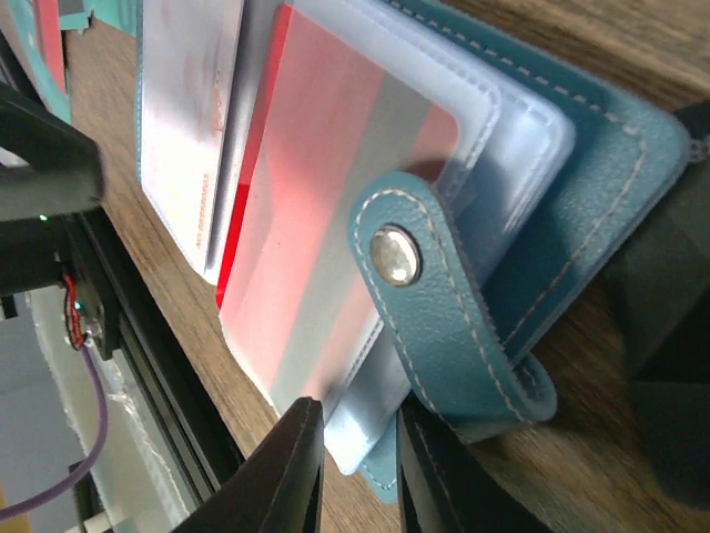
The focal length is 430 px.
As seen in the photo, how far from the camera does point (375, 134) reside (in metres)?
0.072

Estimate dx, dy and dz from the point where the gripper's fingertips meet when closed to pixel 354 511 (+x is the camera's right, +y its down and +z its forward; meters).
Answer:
(-0.001, 0.039, 0.035)

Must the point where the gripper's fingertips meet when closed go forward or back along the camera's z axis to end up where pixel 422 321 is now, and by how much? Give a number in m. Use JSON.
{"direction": "back", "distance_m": 0.028}

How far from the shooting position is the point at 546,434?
0.076 m

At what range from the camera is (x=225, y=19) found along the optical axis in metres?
0.093

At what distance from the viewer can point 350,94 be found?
75 millimetres

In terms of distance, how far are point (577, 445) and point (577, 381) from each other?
0.012 meters

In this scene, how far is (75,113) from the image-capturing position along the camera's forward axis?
0.259m

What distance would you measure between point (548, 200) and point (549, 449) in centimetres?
4.5

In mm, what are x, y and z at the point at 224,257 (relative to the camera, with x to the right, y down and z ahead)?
(-37, -3, 123)

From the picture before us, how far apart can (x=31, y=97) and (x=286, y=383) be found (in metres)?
0.411

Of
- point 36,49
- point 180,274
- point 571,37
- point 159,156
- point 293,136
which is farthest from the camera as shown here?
point 36,49

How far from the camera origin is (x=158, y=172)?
0.141 meters

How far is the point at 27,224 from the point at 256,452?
0.326m

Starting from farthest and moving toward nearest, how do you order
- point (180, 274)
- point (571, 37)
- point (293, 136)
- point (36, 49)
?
point (36, 49) → point (180, 274) → point (293, 136) → point (571, 37)

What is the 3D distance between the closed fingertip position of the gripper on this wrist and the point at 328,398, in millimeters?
9

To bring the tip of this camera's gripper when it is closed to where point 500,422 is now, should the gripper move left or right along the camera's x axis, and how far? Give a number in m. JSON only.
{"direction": "right", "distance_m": 0.021}

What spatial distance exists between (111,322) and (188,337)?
0.122m

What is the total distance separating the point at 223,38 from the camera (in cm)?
9.7

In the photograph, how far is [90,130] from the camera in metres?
0.243

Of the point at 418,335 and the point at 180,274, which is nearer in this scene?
the point at 418,335

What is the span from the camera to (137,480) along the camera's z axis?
36.4 centimetres

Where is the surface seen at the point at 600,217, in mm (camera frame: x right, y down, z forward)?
(32, -6, 56)

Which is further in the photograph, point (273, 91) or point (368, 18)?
point (273, 91)

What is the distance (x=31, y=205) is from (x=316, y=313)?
72mm

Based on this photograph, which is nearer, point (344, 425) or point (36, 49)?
point (344, 425)

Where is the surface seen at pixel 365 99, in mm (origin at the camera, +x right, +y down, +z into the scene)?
(2, -28, 73)
